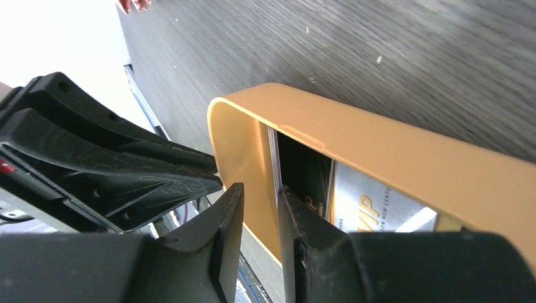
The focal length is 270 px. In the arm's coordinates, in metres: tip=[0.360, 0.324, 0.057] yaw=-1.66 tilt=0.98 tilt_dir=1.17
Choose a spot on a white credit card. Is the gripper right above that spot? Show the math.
White credit card: pixel (369, 207)
Where the gripper would land: (295, 171)
Gap right in the image ≈ 0.046 m
Gap up in the image ≈ 0.005 m, after correcting for the viewing angle (in raw pixels, the point is below the landing spot)
Image right, in the arm's axes = (cos(yaw), sin(yaw)) = (cos(-1.66), sin(-1.66)) = (-0.089, -0.996)
Image up, in the arm's axes = (-sin(yaw), cos(yaw)) = (0.996, -0.089)
Move = gap right × image right + gap up × image up = 0.046 × (-0.089, -0.996) + 0.005 × (0.996, -0.089) = (0.001, -0.046) m
New position = tip + move = (0.360, 0.324) + (0.001, -0.046) = (0.361, 0.278) m
Length of the move = √(0.001² + (-0.046)²) = 0.046 m
Lined up (within 0.02 m)? 0.046 ≥ 0.02, so no
